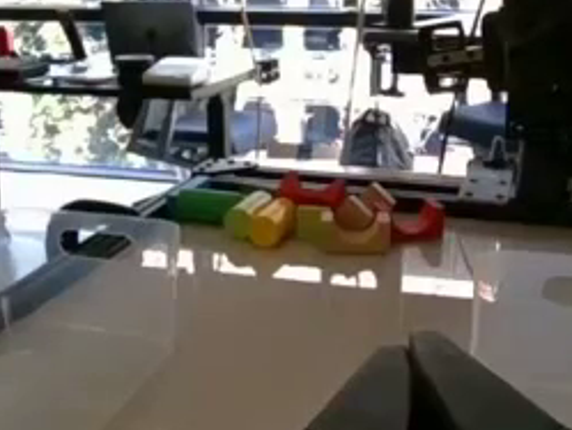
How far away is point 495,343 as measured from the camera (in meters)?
0.449

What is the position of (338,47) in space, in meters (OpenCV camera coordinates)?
(0.238, -0.741, 3.327)

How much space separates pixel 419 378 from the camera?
0.088 meters

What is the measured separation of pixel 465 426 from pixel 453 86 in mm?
565

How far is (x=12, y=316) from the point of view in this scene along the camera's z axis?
20.33 inches

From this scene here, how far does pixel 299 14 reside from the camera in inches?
129.36

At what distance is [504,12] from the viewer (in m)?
0.567

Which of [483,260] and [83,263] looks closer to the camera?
[483,260]

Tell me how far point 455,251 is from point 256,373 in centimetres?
26.7

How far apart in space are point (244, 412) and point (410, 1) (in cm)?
93.6

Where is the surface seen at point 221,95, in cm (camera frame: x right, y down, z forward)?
(-20.5, -38.5, 244.3)

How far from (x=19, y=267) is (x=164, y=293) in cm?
12.9

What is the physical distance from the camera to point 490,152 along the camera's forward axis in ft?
2.918

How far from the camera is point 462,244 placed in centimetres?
67.5

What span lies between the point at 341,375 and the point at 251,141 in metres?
2.807

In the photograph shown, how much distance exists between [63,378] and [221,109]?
2.159m

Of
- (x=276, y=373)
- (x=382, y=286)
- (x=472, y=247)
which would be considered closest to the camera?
(x=276, y=373)

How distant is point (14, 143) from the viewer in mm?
3462

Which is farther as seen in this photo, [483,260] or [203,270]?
[203,270]

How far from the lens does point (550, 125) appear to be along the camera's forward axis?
69.4 centimetres

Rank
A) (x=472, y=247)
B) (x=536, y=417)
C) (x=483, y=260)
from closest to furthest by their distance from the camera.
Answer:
(x=536, y=417) → (x=483, y=260) → (x=472, y=247)

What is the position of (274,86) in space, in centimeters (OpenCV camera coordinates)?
(-4.8, -58.0, 340.5)

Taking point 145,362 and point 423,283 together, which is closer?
point 145,362
